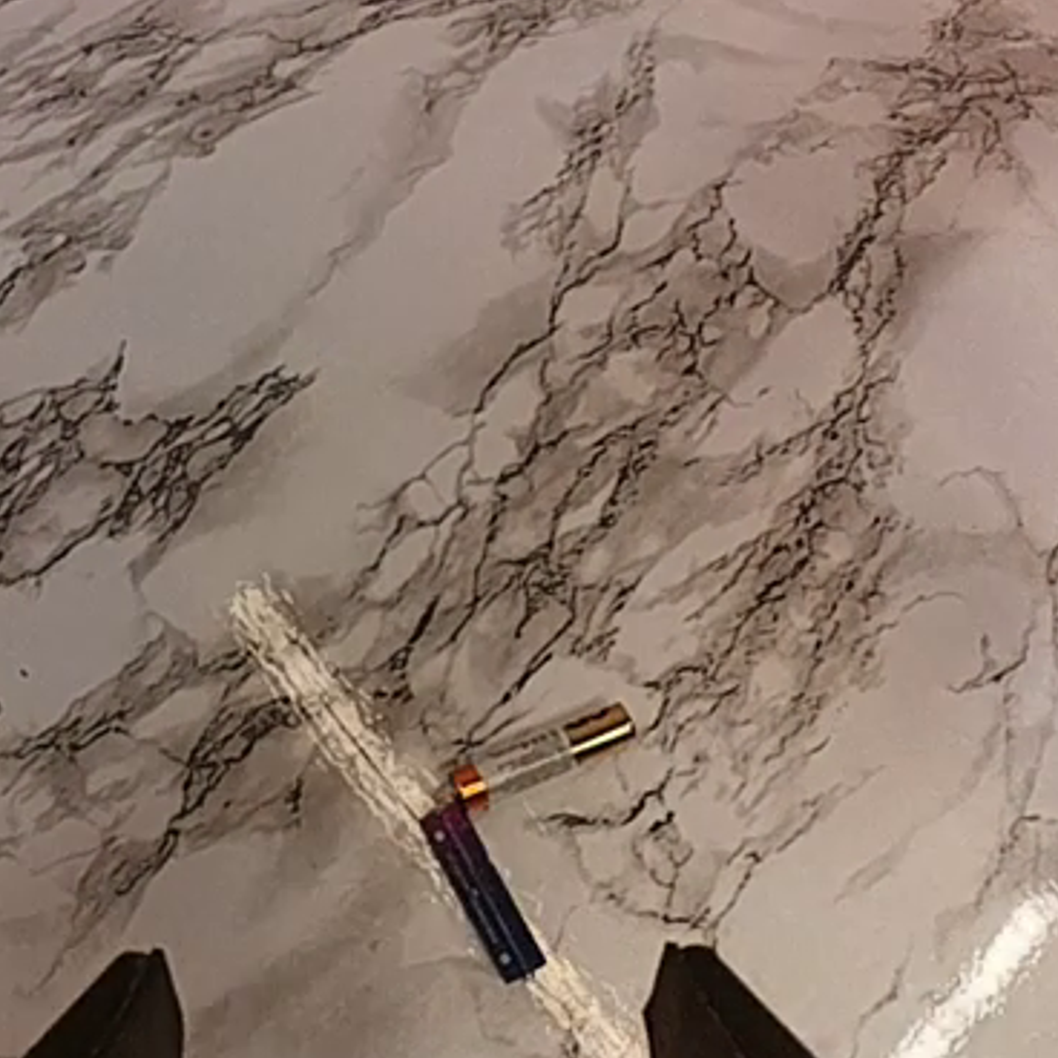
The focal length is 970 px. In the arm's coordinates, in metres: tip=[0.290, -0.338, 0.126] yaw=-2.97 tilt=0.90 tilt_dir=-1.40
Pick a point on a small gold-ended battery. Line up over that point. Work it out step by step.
Small gold-ended battery: at (504, 771)
Spot straight below the gripper: (417, 983)
Gap right in the picture ≈ 0.020 m
Gap up in the picture ≈ 0.047 m
Picture right, in the arm's axes = (cos(yaw), sin(yaw)) = (cos(-2.97), sin(-2.97)) = (-0.985, -0.171)
Picture up, in the arm's axes = (-sin(yaw), cos(yaw)) = (0.171, -0.985)
Move = gap right × picture right + gap up × picture up = 0.020 × (-0.985, -0.171) + 0.047 × (0.171, -0.985) = (-0.012, -0.050) m
New position = tip + move = (0.290, -0.338) + (-0.012, -0.050) = (0.278, -0.388) m
Length of the move = √((-0.012)² + (-0.050)²) = 0.051 m
Lined up before moving (within 0.02 m)? 0.051 ≥ 0.02, so no
